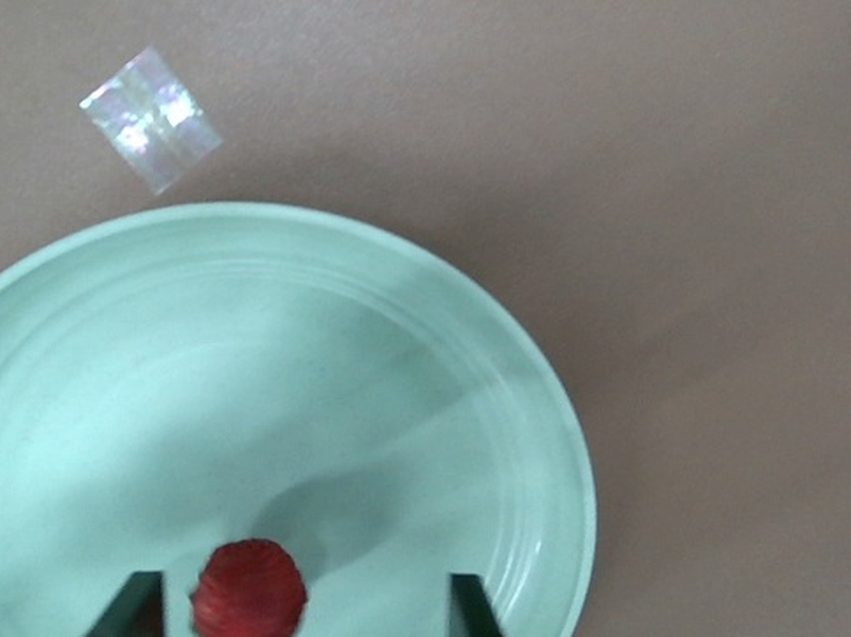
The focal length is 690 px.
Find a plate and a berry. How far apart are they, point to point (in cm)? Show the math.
Plate: pixel (9, 444), depth ≈ 19.1 cm
Berry: pixel (249, 597), depth ≈ 18.7 cm
Offset across the image ≈ 8.0 cm
Depth offset = 19.1 - 18.7 = 0.4 cm
Total distance = √(offset across the image² + depth offset²) = √(8.0² + 0.4²) = 8.0 cm
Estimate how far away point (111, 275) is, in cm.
17.8
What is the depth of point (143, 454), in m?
0.198
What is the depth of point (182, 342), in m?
0.191
